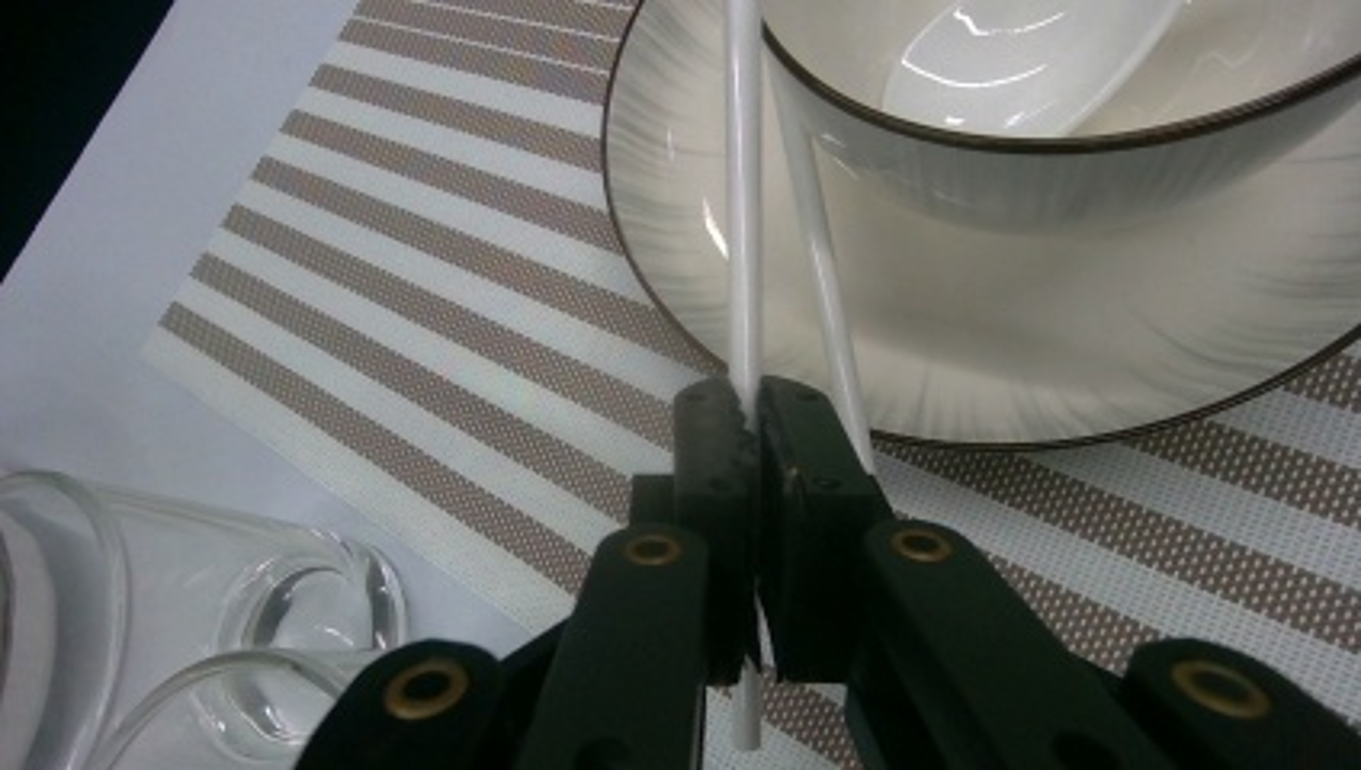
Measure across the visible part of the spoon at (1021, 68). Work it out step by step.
True size: about 4.9 cm
Edge pixels: (893, 68), (1134, 68)
Size in pixels = 1134 - 893 = 241 px
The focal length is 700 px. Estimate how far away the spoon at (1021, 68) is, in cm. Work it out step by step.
Distance = focal length * true size / size in pixels = 700 * 4.9 / 241 = 14.2 cm
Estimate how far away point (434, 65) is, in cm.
26.2
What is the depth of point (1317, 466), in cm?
13.9
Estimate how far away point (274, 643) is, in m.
0.20
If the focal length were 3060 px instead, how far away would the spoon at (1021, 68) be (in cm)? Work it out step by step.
Distance = focal length * true size / size in pixels = 3060 * 4.9 / 241 = 62.2 cm
